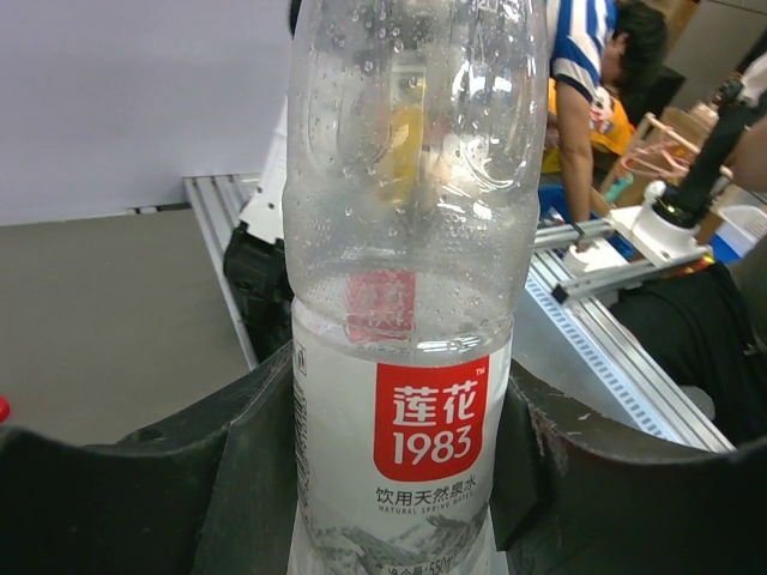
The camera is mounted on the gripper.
[request] If the picture were flipped upside down, would the labelled bottle at (416, 98) be below the red label at (429, 407)?
[reply] yes
[request] If you crop this photo a little at a time from the top edge, which of the labelled bottle at (416, 98) or the red label at (429, 407) gets cut off first?
[reply] the labelled bottle
